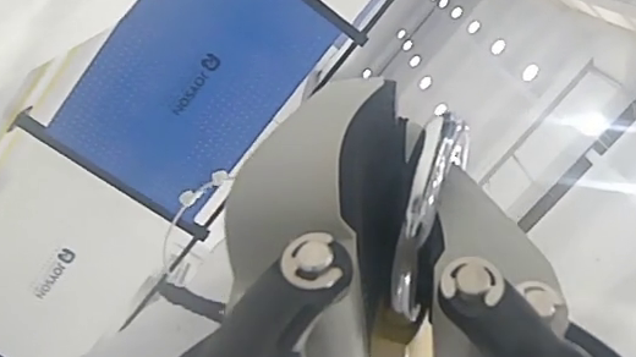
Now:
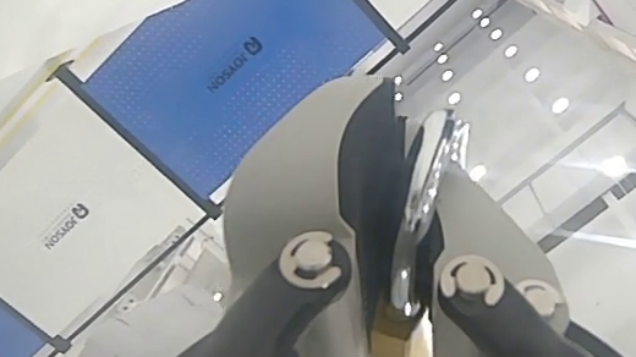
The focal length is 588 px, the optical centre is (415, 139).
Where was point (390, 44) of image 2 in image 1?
[348, 38]
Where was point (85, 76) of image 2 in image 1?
[46, 120]
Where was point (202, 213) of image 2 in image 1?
[189, 237]
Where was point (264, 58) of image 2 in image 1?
[224, 72]
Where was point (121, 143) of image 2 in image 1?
[97, 181]
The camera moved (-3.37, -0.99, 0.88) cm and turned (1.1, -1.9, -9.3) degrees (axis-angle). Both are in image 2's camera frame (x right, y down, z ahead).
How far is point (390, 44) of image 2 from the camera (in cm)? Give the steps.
Match in image 1: (348, 38)
Lens distortion: small
With the camera's turn undone = (348, 38) rotated by (-1.1, 1.9, 9.3) degrees = (384, 42)
Shift in x = 384 - 390 = -6 px, too small to triangulate
Depth by eye ≈ 311.8 cm
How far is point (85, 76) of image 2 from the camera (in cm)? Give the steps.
Match in image 1: (46, 120)
Lens distortion: too large to triangulate
Depth by eye ≈ 309.3 cm
